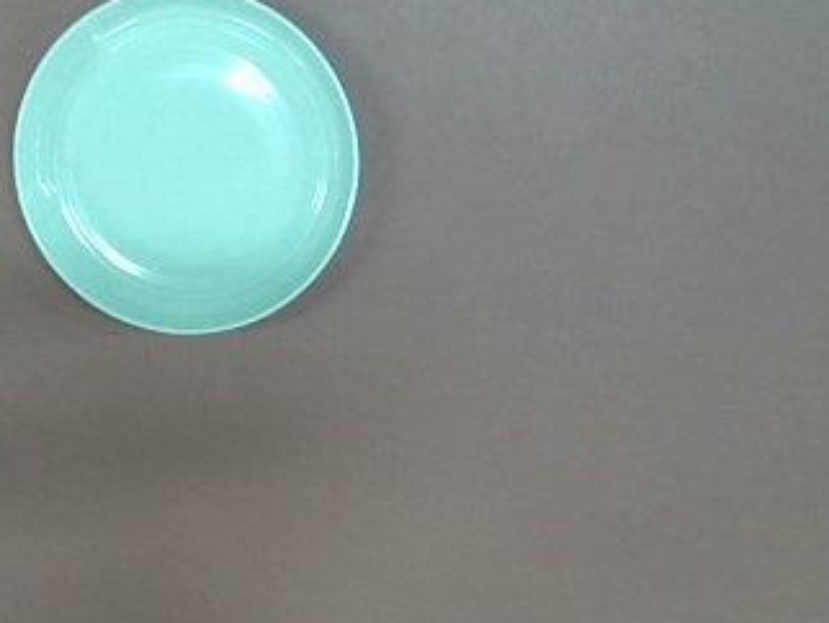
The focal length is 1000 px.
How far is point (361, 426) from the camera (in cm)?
62.4
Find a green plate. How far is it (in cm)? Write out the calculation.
Pixel: (186, 148)
Opposite edges: (62, 35), (310, 282)
Apparent span = √((310 − 62)² + (282 − 35)²) = 350 px
Physical span ≈ 19.8 cm
Depth = focal length × physical span / apparent span = 1000 × 19.8 / 350 = 56.6 cm
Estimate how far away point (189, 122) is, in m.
0.585
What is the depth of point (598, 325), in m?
0.606
